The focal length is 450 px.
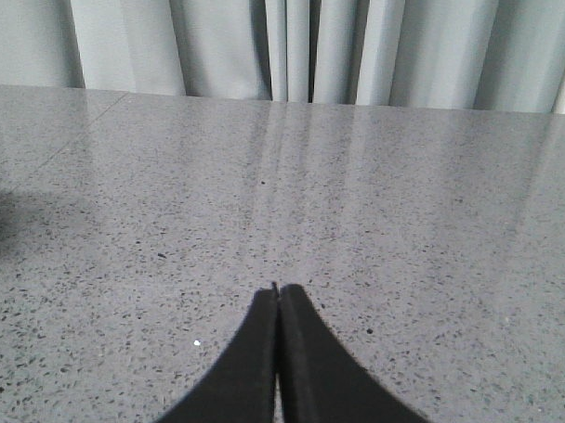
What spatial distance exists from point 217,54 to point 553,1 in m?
0.415

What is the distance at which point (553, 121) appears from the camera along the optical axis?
1.880 ft

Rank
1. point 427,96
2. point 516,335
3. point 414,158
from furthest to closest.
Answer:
point 427,96 → point 414,158 → point 516,335

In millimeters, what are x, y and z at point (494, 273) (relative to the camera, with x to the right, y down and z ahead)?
(127, 37, 276)

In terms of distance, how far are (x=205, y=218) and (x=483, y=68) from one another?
0.474 metres

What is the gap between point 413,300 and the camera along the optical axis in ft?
0.818

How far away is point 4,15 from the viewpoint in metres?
0.552

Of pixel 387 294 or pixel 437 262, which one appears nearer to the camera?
pixel 387 294

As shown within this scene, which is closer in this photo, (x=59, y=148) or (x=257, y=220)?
(x=257, y=220)

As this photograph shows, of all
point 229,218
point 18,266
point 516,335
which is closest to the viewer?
point 516,335

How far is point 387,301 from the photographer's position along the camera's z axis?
0.811 ft

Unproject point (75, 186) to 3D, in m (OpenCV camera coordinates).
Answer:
(-0.155, -0.019, 0.343)

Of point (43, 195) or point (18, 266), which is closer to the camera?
point (18, 266)

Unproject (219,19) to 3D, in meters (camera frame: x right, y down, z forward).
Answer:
(-0.081, -0.247, 0.580)

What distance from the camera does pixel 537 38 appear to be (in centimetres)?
56.5

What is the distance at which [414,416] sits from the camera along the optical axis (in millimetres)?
63

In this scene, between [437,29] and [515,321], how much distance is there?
1.505 feet

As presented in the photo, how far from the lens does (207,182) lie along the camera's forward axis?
0.363m

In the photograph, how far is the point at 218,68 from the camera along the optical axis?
61.1 cm

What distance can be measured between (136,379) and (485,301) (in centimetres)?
18.3

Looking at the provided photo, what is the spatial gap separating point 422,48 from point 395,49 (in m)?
0.042

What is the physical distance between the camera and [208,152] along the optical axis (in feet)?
1.374

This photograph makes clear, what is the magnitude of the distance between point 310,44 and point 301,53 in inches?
0.97
